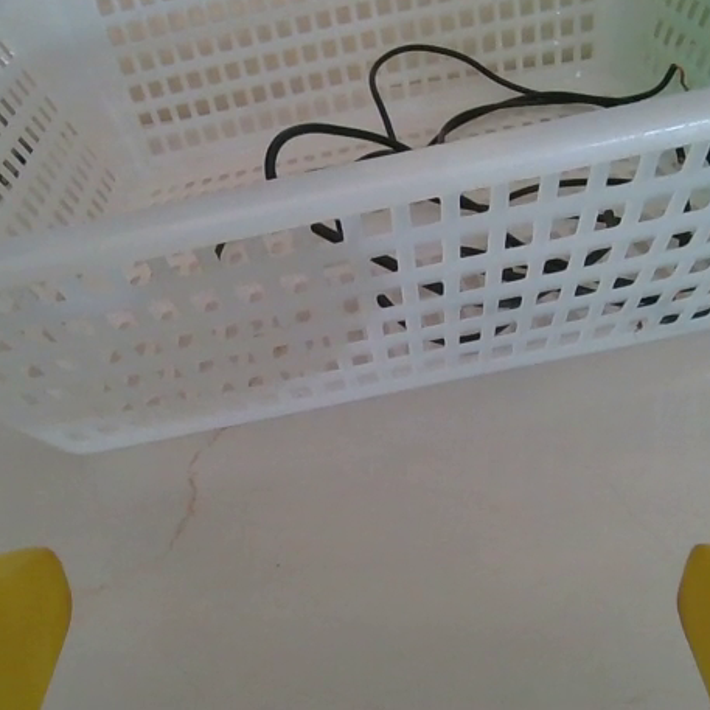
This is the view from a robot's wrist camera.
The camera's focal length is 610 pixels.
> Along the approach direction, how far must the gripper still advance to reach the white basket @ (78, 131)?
232 millimetres.
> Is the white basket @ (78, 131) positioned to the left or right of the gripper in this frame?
Left.
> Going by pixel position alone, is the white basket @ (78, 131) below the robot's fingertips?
No.
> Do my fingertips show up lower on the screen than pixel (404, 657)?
No.
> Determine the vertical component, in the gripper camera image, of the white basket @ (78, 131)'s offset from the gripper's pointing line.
42 millimetres up.
